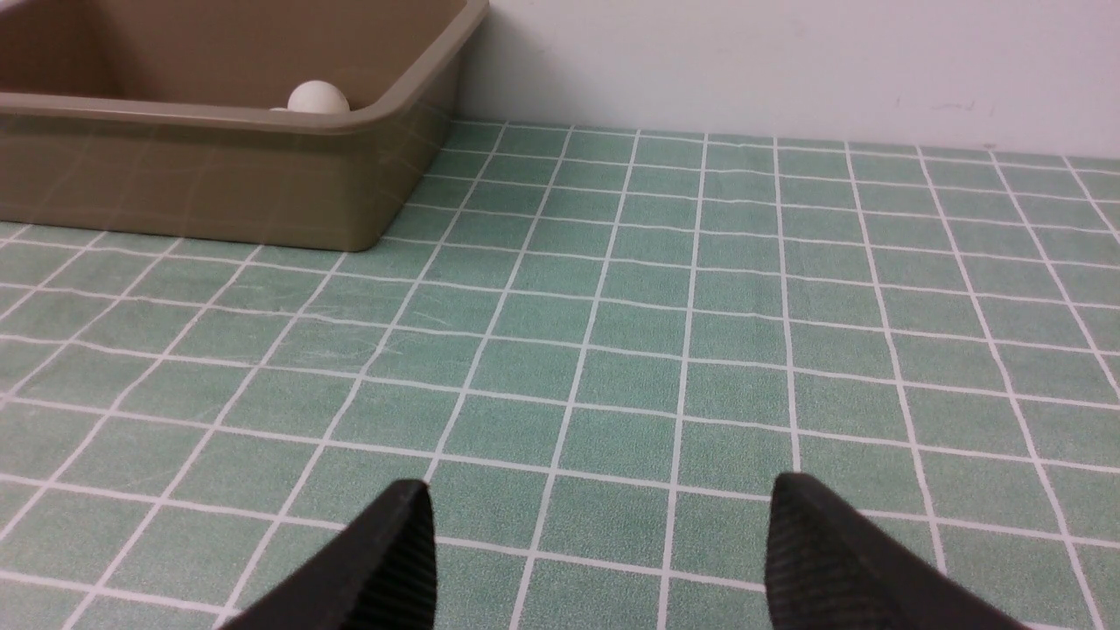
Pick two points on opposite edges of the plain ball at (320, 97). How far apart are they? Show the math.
True size: about 3.5 cm
Edges: (290, 97), (345, 97)
Apparent size = 345 - 290 = 55 px
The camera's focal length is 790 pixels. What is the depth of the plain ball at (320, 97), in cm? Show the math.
Depth = focal length * true size / apparent size = 790 * 3.5 / 55 = 50.3 cm
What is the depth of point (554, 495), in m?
0.308
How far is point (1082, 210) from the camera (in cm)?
49.2
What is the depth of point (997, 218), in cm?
48.2
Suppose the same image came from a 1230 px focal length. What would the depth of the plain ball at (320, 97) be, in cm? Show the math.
Depth = focal length * true size / apparent size = 1230 * 3.5 / 55 = 78.3 cm
